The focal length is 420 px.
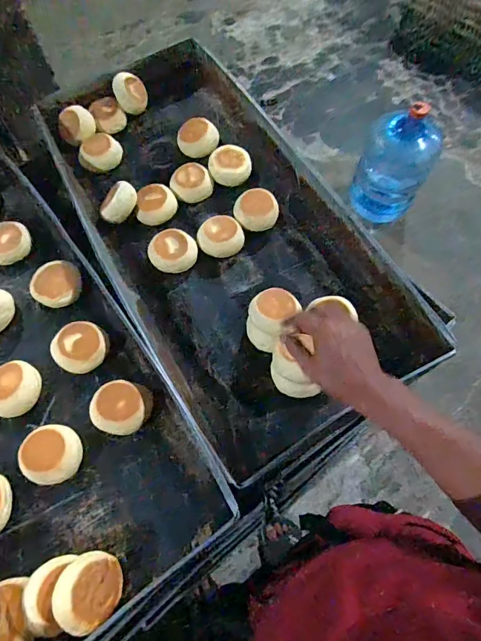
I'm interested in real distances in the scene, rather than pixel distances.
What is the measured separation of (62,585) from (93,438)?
0.184 meters

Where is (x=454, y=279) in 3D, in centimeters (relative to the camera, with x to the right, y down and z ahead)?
(81.0, -15.6, 158.0)

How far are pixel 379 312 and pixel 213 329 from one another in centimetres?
26.3

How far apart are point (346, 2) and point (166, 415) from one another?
2607 mm

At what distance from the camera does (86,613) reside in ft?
1.521

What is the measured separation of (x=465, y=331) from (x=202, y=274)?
123.7 cm

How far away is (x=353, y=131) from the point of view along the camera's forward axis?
211.7 centimetres

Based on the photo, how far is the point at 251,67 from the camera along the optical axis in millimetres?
2276

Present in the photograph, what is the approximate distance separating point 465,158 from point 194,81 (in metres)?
1.717

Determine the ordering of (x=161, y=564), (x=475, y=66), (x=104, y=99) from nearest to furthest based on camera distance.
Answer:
(x=161, y=564)
(x=104, y=99)
(x=475, y=66)

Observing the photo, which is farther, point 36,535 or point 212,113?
point 212,113

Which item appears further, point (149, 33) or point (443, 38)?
point (149, 33)

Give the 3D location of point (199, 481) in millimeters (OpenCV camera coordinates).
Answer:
(-56, 220, 570)

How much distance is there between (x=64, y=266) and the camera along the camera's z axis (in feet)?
2.207

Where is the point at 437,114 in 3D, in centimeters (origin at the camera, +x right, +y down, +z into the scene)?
(102.1, -106.7, 216.4)

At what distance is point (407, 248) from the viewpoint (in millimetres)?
1694

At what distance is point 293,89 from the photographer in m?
2.011

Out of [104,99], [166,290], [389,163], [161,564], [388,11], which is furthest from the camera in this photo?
[388,11]

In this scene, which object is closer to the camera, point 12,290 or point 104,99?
point 12,290

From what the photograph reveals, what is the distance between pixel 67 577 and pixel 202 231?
53.3 centimetres

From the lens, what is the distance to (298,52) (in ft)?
7.809

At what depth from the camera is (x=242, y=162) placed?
77.2 centimetres

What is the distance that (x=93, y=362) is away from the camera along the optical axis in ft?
2.047
